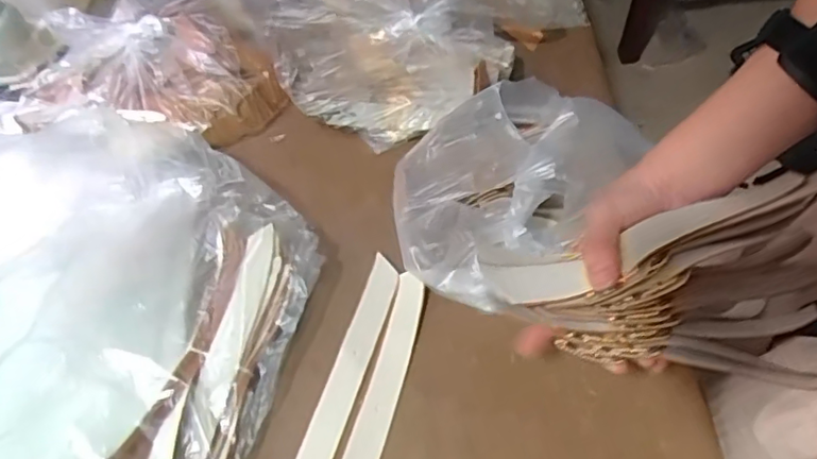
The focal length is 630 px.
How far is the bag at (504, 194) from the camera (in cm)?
58.3
